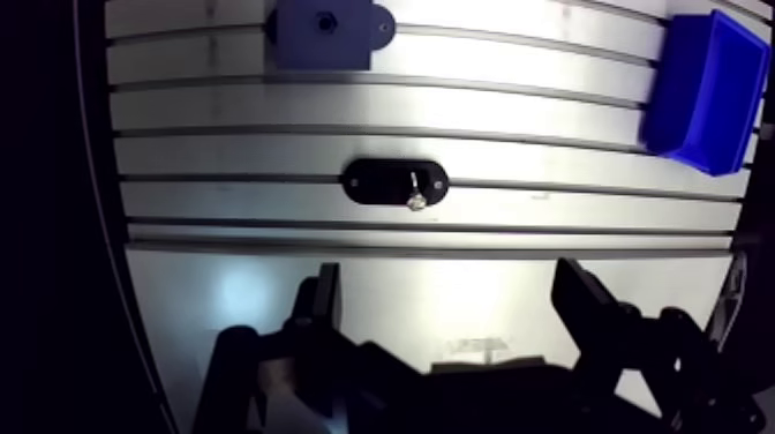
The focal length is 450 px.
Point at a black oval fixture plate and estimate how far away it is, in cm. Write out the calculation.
Location: (375, 180)
Opposite edges: (340, 182), (449, 182)
Size in pixels = 449 - 340 = 109 px
Physical size ~ 10.6 cm
Depth = focal length * physical size / size in pixels = 450 * 10.6 / 109 = 43.8 cm
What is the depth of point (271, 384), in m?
0.121
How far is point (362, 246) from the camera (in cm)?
46.9
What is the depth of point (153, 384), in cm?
54.5
